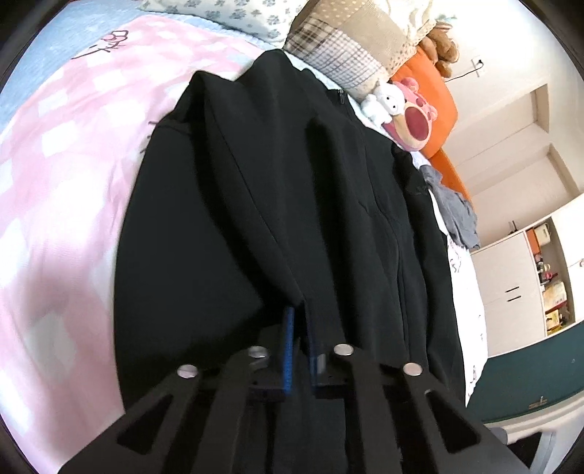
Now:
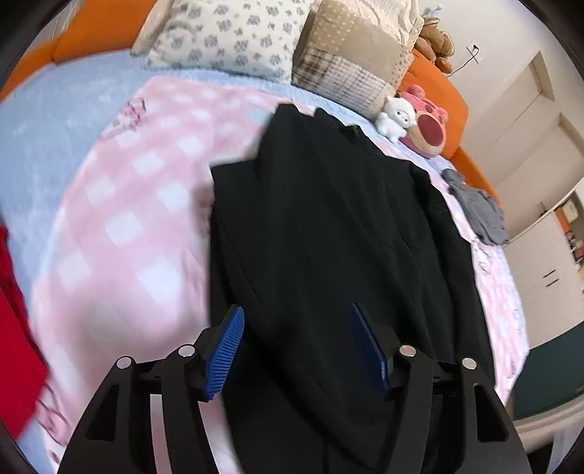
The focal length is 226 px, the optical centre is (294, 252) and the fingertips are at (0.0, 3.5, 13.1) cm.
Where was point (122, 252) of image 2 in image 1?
[48, 162]
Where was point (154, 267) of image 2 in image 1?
[75, 181]
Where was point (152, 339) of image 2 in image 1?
[51, 271]
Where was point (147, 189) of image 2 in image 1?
[98, 102]
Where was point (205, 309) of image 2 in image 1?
[116, 233]
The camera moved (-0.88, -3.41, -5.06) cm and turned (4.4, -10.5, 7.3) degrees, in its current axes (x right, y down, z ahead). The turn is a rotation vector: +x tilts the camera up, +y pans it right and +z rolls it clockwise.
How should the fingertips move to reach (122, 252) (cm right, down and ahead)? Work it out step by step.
In image 1: (48, 162)
Lens distortion: too large to triangulate
Depth ≈ 15.5 cm
Right of the camera ≈ -15.1 cm
Down from the camera ≈ 0.0 cm
Offset = (right, down, depth) - fingertips = (-15.1, 0.0, 15.5) - (0.0, 3.5, 13.1) = (-15.1, -3.5, 2.4) cm
Between the fingers? no
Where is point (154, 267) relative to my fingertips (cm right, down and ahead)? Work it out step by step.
In image 1: (75, 181)
Lens distortion: too large to triangulate
Depth ≈ 16.5 cm
Right of the camera ≈ -11.9 cm
Down from the camera ≈ 1.3 cm
Offset = (right, down, depth) - fingertips = (-11.9, 1.3, 16.5) - (0.0, 3.5, 13.1) = (-11.9, -2.2, 3.4) cm
Between the fingers? no
